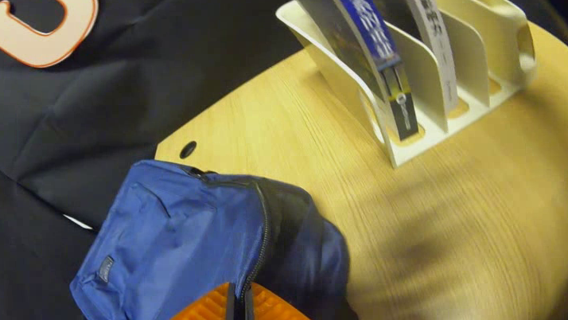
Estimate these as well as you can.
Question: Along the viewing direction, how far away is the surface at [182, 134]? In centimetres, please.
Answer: 61.0 centimetres

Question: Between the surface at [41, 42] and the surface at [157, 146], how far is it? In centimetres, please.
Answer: 46.4 centimetres

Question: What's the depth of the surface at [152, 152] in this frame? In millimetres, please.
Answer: 650 millimetres

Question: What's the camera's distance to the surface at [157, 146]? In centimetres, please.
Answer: 64.8 centimetres

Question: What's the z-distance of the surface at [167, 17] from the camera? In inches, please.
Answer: 15.2 inches

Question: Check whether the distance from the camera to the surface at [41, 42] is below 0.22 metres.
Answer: No

